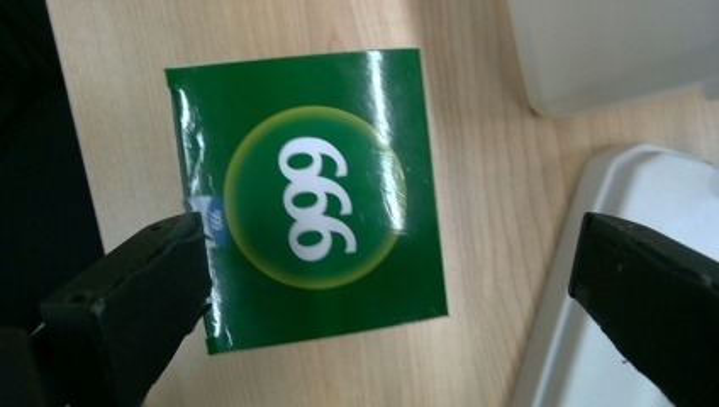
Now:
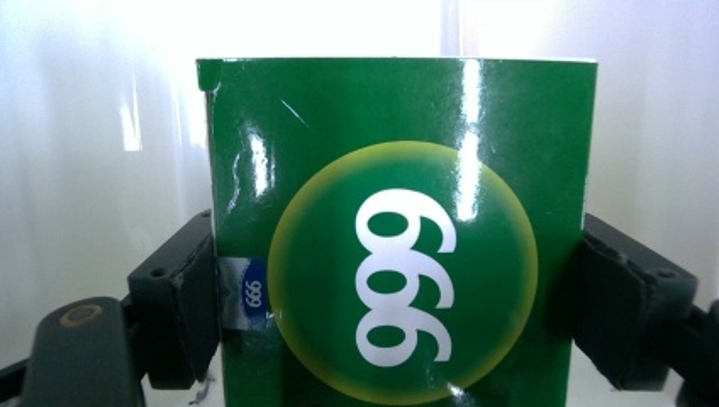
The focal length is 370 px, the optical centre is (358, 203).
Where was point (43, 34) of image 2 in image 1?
out of view
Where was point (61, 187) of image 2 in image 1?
[413, 31]
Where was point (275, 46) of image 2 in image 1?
out of view
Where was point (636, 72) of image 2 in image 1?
out of view
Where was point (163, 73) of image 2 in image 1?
out of view
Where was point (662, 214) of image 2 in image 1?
out of view
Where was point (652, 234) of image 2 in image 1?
out of view
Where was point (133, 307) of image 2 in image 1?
on the gripper
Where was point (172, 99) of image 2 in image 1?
out of view
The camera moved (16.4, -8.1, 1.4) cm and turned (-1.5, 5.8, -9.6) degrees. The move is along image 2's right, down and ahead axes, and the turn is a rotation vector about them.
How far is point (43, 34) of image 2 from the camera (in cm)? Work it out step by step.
Match in image 1: out of view, so can't triangulate
Estimated depth ~ 16.6 cm
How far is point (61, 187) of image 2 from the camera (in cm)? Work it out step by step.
Match in image 1: (413, 31)
Lens distortion: small
With the camera's turn undone = (413, 31) rotated by (1.5, -5.8, 9.6) degrees = (404, 30)
Parallax in x = 404 - 61 = 343 px
Pixels from centre = 404 - 358 = 46 px
Depth = (focal length * move right - pixels from centre * move ahead) / parallax = (370 * 16.4 - 46 * 1.4) / 343 = (6068 - 64.4) / 343 = 6003.6 / 343 = 17.5 cm
